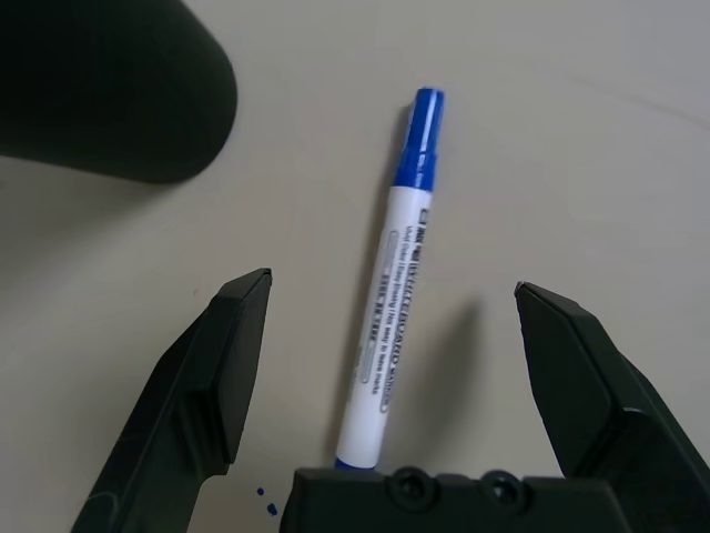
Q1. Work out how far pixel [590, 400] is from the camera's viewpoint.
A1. approx. 8 centimeters

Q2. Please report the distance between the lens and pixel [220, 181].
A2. approx. 18 centimeters

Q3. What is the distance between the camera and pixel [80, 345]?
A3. approx. 20 centimeters

